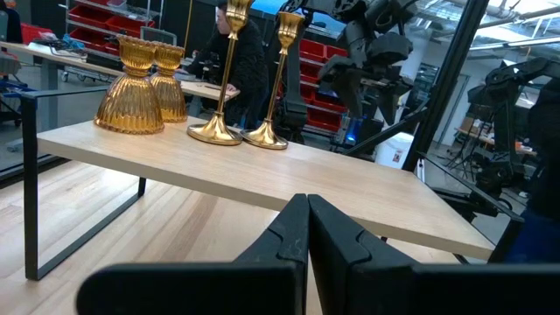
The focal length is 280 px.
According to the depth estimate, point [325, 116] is 483.1 centimetres from the camera.
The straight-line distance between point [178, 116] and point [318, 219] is 33.3 centimetres.
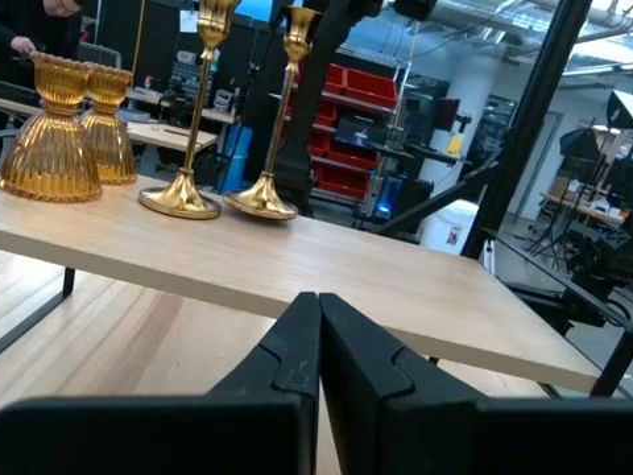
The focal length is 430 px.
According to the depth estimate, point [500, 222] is 76.3 centimetres from the camera.
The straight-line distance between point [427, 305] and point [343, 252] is 8.4 centimetres.
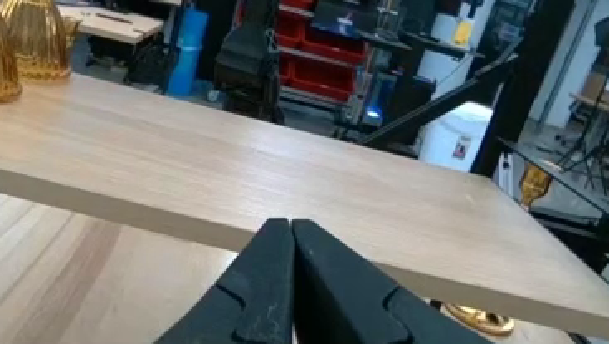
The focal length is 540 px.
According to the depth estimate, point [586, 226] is 90.4 centimetres from the camera.
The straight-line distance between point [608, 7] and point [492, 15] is 86.4 centimetres.
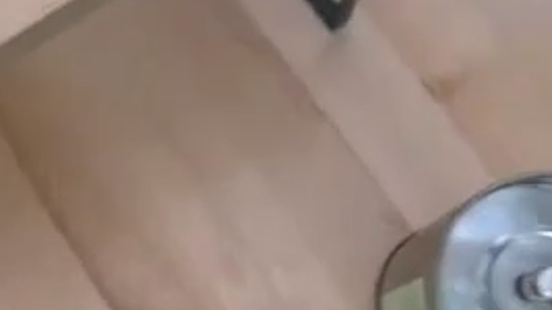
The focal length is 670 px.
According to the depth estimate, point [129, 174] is 32.6 centimetres from the camera.
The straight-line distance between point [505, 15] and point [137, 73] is 18.5 centimetres.
